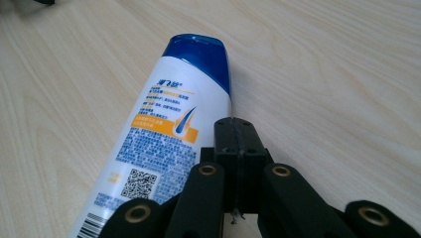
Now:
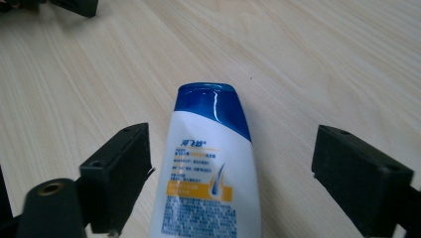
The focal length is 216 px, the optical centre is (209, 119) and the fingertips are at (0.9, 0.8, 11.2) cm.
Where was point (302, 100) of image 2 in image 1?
[248, 57]
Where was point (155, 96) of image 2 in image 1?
[109, 67]
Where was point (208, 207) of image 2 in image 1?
[168, 143]
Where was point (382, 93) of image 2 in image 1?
[320, 45]
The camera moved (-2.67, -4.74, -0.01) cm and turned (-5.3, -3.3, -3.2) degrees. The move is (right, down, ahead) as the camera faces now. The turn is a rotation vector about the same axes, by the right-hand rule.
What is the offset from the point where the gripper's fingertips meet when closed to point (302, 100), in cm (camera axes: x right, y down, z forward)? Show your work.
Match in image 1: (248, 57)
Lens distortion: small
With the camera's turn undone = (248, 57) rotated by (5.3, 3.3, 3.2) degrees = (267, 37)
Shift in y = 37 - 100 = -63 px
Pixels from centre = 37 - 119 = -82 px
Depth = (focal length * move down - pixels from centre * move ahead) / shift = (216 * (-4.74) - (-82) * (-0.01)) / (-63) = (-1023.84 - 0.82) / (-63) = -1024.66 / (-63) = 16.3 cm
Right of the camera = (x - centre x) * depth / focal length = (302 - 209) * 16.3 / 216 = 7.0 cm
Down from the camera = (y - centre y) * depth / focal length = (100 - 119) * 16.3 / 216 = -1.4 cm
From the fingertips = (right, down, depth) - fingertips = (7.0, -1.4, 16.3) - (0.9, 0.8, 11.2) = (6.1, -2.2, 5.1) cm
Would the fingertips close on that exact spot? no
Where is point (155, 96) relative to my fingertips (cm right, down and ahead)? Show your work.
Match in image 1: (109, 67)
Lens distortion: small
With the camera's turn undone = (109, 67) rotated by (5.3, 3.3, 3.2) degrees = (125, 42)
Shift in y = 42 - 96 = -54 px
Pixels from centre = 42 - 119 = -77 px
Depth = (focal length * move down - pixels from centre * move ahead) / shift = (216 * (-4.74) - (-77) * (-0.01)) / (-54) = (-1023.84 - 0.77) / (-54) = -1024.61 / (-54) = 19.0 cm
Right of the camera = (x - centre x) * depth / focal length = (155 - 209) * 19.0 / 216 = -4.8 cm
Down from the camera = (y - centre y) * depth / focal length = (96 - 119) * 19.0 / 216 = -2.0 cm
From the fingertips = (right, down, depth) - fingertips = (-4.8, -2.0, 19.0) - (0.9, 0.8, 11.2) = (-5.7, -2.8, 7.8) cm
Would the fingertips close on that exact spot? no
